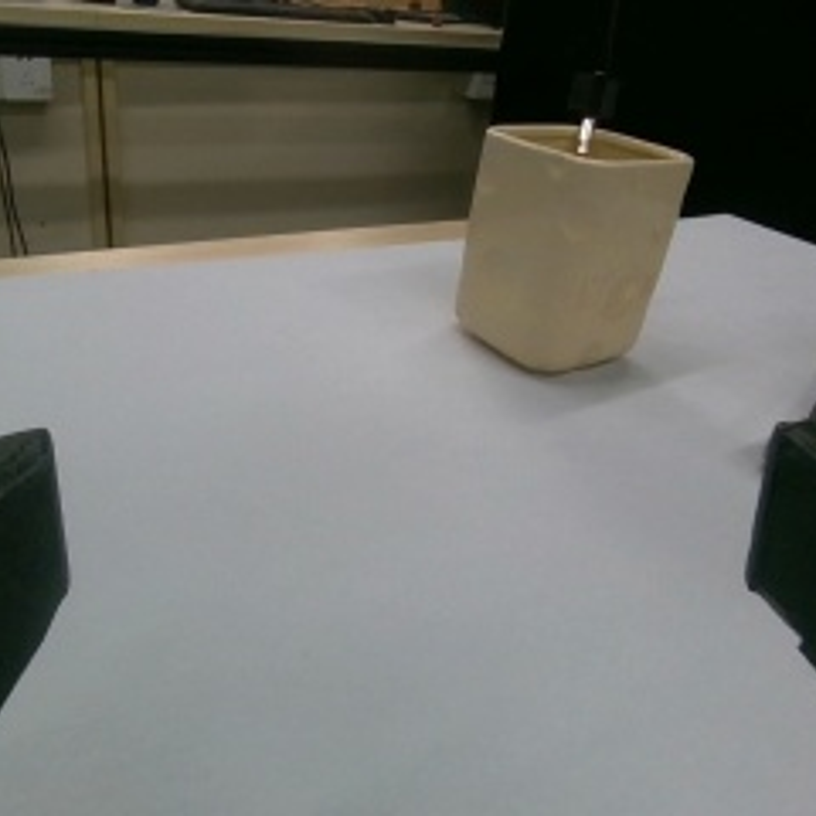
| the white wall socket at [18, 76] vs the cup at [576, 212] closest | cup |
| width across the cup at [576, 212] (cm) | 9.7 |
